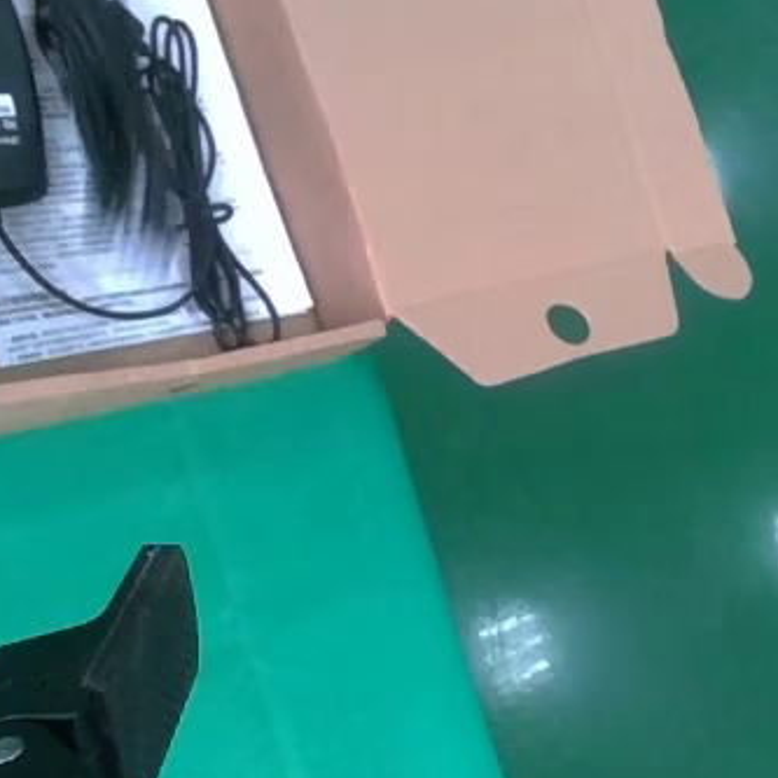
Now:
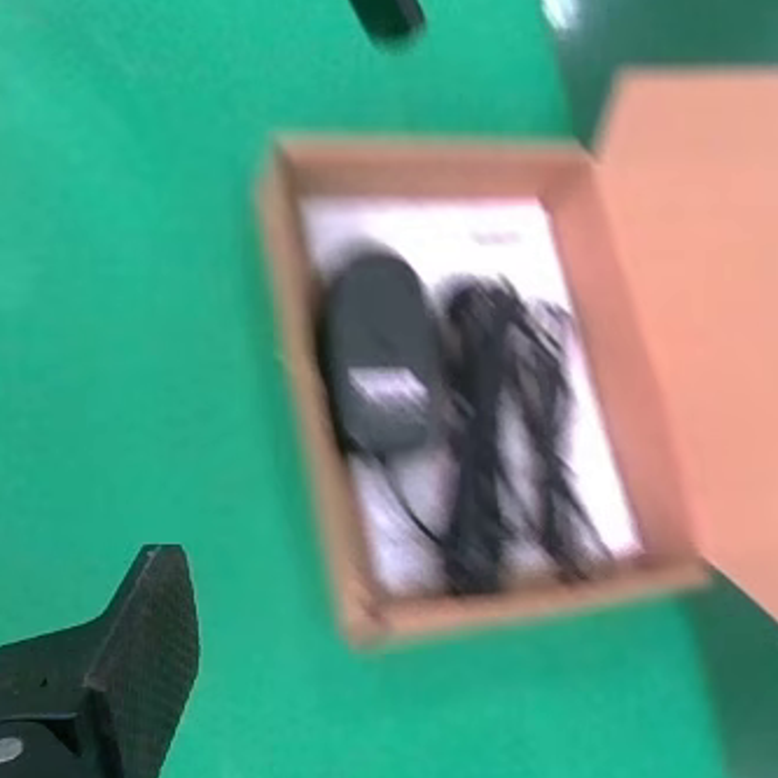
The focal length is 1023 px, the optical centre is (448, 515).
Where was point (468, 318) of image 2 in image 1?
[74, 32]
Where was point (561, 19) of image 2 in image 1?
out of view
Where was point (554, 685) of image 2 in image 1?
[223, 469]
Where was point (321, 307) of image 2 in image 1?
out of view
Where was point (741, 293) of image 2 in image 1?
[412, 2]
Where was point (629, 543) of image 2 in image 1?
[300, 299]
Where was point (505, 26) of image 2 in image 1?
out of view
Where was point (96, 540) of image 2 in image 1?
out of view
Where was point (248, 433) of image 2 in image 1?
out of view
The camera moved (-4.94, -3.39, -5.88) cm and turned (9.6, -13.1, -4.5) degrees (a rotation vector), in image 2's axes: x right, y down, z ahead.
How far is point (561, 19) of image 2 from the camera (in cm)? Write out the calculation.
Same point in image 1: out of view, so can't triangulate
Depth by eye ≈ 62.9 cm
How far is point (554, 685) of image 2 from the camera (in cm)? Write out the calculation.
Same point in image 1: (223, 469)
Lens distortion: small
Corrected for the turn = (223, 469) rotated by (-9.6, 13.1, 4.5) degrees = (458, 633)
Parallax in x = 458 - 554 = -96 px
Pixels from centre = 458 - 448 = 10 px
Depth = (focal length × move right - pixels from centre × move ahead) / parallax = (1023 × (-4.94) - 10 × (-5.88)) / (-96) = (-5053.62 - (-58.8)) / (-96) = -4994.82 / (-96) = 52.0 cm
